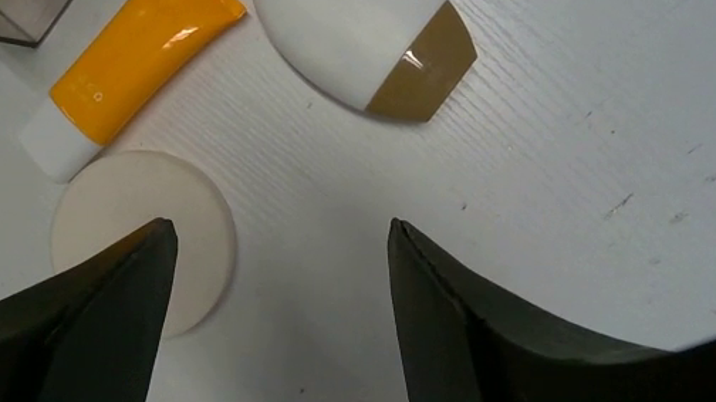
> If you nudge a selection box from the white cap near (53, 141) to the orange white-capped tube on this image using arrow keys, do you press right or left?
right
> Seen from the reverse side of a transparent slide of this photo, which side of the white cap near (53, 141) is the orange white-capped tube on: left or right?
left
